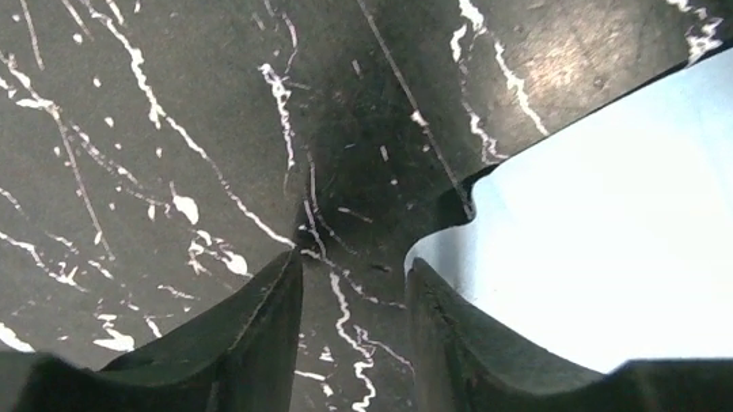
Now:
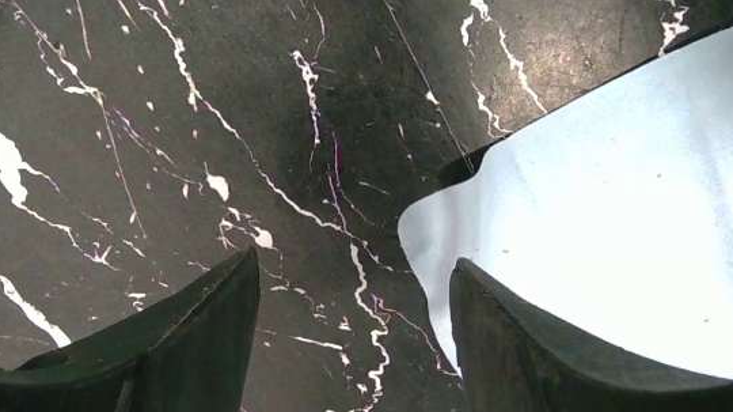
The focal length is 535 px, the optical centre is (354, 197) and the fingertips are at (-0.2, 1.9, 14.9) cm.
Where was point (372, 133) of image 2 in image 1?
[352, 156]
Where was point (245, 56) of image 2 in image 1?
[209, 69]
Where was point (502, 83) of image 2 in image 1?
[499, 104]
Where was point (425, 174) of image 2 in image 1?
[411, 202]
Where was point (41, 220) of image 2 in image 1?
[3, 238]
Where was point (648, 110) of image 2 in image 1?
[658, 130]
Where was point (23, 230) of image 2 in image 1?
out of view
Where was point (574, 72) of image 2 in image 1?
[583, 93]
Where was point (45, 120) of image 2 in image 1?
[0, 134]
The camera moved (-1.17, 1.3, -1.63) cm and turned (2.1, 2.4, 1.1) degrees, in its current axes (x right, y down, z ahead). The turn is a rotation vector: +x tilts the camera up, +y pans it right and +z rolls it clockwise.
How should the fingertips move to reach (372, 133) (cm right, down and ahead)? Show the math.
Match in image 1: (352, 156)
Lens distortion: small
With the camera's turn undone = (352, 156) rotated by (-2.1, -2.4, -1.1) degrees = (329, 176)
Shift in x = 329 - 372 = -43 px
Pixels from centre = 329 - 354 = -25 px
Depth = (focal length × move right - pixels from centre × move ahead) / shift = (535 × (-1.17) - (-25) × (-1.63)) / (-43) = (-625.95 - 40.75) / (-43) = -666.7 / (-43) = 15.5 cm
Right of the camera = (x - centre x) × depth / focal length = (372 - 354) × 15.5 / 535 = 0.5 cm
Down from the camera = (y - centre y) × depth / focal length = (133 - 197) × 15.5 / 535 = -1.9 cm
From the fingertips = (right, down, depth) - fingertips = (0.5, -1.9, 15.5) - (-0.2, 1.9, 14.9) = (0.7, -3.8, 0.6) cm
If I closed now, would that point be between the fingertips? no
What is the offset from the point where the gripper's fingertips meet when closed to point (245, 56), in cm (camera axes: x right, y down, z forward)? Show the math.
Match in image 1: (209, 69)
Lens distortion: small
With the camera's turn undone = (209, 69) rotated by (-2.1, -2.4, -1.1) degrees = (184, 91)
Shift in x = 184 - 245 = -61 px
Pixels from centre = 184 - 354 = -170 px
Depth = (focal length × move right - pixels from centre × move ahead) / shift = (535 × (-1.17) - (-170) × (-1.63)) / (-61) = (-625.95 - 277.1) / (-61) = -903.05 / (-61) = 14.8 cm
Right of the camera = (x - centre x) × depth / focal length = (245 - 354) × 14.8 / 535 = -3.0 cm
Down from the camera = (y - centre y) × depth / focal length = (56 - 197) × 14.8 / 535 = -3.9 cm
From the fingertips = (right, down, depth) - fingertips = (-3.0, -3.9, 14.8) - (-0.2, 1.9, 14.9) = (-2.8, -5.8, -0.1) cm
If I closed now, would that point be between the fingertips? no
